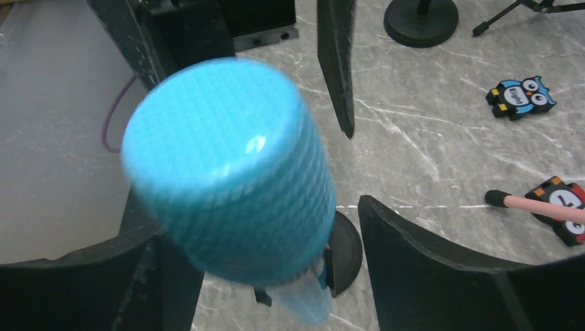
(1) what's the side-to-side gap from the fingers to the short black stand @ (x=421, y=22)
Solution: right 7.8 inches
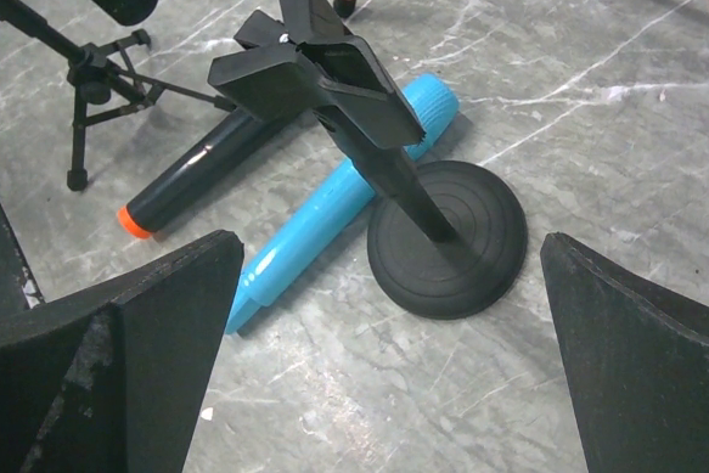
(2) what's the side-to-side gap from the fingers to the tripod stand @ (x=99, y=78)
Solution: left 10.1 inches
